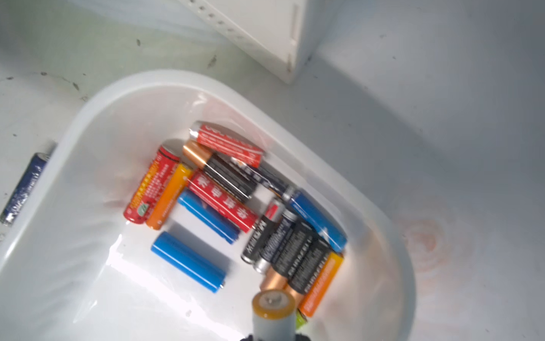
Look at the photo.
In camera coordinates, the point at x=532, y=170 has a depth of 0.17 m.
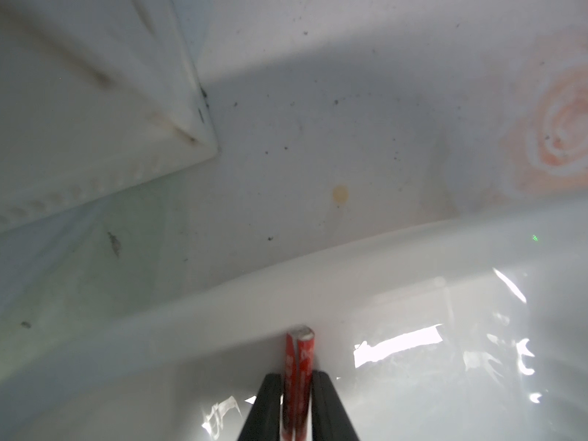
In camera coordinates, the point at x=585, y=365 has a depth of 0.09 m.
